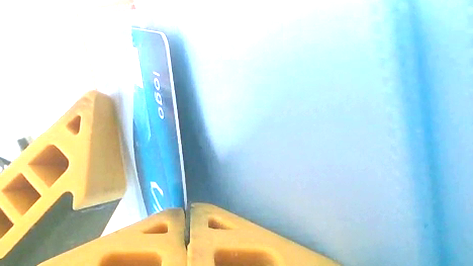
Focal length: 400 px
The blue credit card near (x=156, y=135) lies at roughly 10 cm from the camera.
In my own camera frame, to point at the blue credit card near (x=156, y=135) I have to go up.
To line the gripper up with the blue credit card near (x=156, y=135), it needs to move 1 cm to the left.
